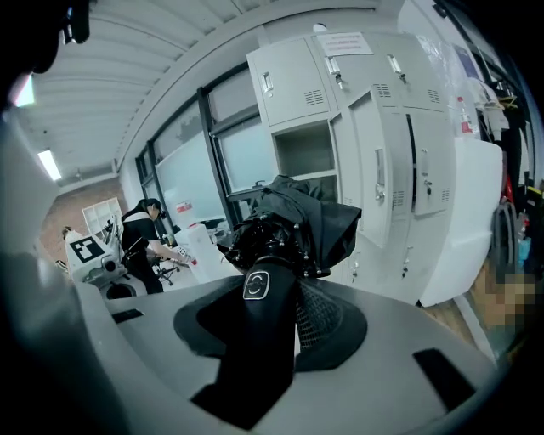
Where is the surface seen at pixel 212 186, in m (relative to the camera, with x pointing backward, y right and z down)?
(-1.665, -0.845, -0.405)

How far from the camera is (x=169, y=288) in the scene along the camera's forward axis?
157.5cm

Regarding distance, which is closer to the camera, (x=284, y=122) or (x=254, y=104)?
(x=284, y=122)

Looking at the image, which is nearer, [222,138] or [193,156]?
[222,138]

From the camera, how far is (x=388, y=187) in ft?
0.817

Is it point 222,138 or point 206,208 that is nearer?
point 222,138

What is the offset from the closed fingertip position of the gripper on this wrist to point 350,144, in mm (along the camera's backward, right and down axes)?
(-243, 261, -287)

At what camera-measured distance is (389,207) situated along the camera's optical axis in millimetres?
263

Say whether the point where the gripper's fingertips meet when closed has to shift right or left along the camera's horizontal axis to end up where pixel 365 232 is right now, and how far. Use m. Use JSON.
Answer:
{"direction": "right", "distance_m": 0.319}

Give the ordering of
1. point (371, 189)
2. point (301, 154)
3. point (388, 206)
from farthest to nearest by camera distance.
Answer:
point (301, 154), point (371, 189), point (388, 206)

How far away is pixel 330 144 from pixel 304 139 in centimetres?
17.9

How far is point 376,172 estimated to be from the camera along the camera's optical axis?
27.9 cm

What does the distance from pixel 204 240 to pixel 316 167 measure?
142.3cm

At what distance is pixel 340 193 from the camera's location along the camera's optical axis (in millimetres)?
497

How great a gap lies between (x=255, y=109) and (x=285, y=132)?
3.075 feet

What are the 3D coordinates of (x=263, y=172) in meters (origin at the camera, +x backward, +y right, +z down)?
(-1.366, -0.098, -0.479)

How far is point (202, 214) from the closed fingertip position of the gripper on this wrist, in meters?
2.159

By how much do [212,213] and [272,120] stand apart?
1700 mm

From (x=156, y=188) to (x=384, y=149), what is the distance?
128.94 inches

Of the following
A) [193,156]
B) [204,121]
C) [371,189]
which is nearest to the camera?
[371,189]

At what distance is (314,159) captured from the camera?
838 mm

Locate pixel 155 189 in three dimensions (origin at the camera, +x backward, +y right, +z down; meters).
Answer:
(-2.193, -2.571, -0.580)

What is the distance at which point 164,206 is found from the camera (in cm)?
223.0

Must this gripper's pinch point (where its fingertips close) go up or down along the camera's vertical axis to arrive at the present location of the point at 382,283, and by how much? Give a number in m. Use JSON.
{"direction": "down", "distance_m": 0.334}

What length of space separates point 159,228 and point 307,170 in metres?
3.729

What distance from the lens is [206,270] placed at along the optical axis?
137.7 centimetres

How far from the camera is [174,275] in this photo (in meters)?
1.887
